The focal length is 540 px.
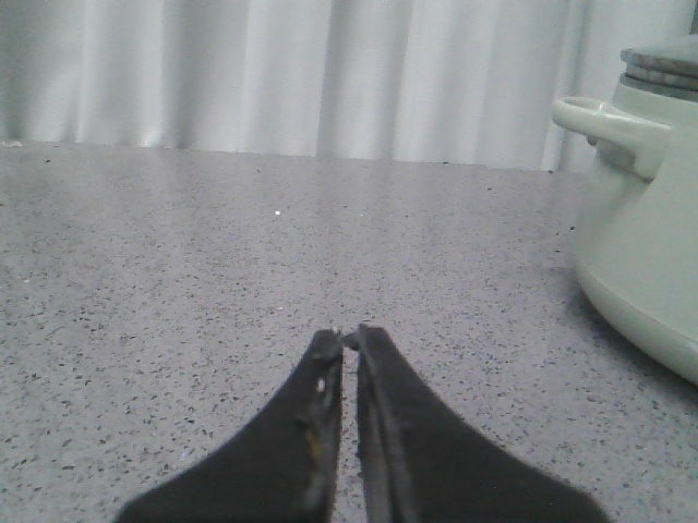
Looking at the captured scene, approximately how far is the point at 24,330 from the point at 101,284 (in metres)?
0.057

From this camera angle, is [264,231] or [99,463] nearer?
[99,463]

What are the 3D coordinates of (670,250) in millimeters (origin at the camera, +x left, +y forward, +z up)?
(-146, 247, -5)

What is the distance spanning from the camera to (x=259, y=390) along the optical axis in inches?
9.98

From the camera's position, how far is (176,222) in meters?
0.444

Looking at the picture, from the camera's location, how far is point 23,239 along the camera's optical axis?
39.9cm

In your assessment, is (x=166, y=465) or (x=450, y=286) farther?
(x=450, y=286)

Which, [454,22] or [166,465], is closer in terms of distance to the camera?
[166,465]

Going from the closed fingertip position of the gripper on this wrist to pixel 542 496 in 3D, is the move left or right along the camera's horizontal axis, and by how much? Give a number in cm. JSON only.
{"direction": "right", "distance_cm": 2.0}

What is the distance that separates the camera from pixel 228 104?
2.168 ft

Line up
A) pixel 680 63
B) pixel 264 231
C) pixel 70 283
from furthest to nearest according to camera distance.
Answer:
pixel 264 231, pixel 70 283, pixel 680 63

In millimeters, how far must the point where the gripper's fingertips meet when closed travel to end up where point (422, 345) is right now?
184

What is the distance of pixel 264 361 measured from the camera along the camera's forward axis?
10.83 inches

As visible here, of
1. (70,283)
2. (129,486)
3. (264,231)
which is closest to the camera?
(129,486)

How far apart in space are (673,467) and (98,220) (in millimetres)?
416

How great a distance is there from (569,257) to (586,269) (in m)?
0.117

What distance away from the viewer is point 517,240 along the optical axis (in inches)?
17.66

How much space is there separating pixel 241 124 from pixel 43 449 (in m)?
0.503

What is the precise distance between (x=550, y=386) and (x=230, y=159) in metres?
0.470

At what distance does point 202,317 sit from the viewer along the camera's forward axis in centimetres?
31.0

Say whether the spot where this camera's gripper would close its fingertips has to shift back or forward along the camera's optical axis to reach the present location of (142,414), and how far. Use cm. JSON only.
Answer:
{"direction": "forward", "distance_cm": 11.9}

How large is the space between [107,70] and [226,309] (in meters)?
0.454

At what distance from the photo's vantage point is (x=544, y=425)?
0.792ft

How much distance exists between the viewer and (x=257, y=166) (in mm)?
617

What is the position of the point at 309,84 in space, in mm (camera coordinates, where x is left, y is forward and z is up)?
(48, 644, 186)

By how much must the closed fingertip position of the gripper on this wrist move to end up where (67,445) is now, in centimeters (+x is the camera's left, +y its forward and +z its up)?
(11.3, 10.2, -4.9)

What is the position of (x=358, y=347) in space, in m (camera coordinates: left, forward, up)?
(-0.002, 0.109, -0.022)
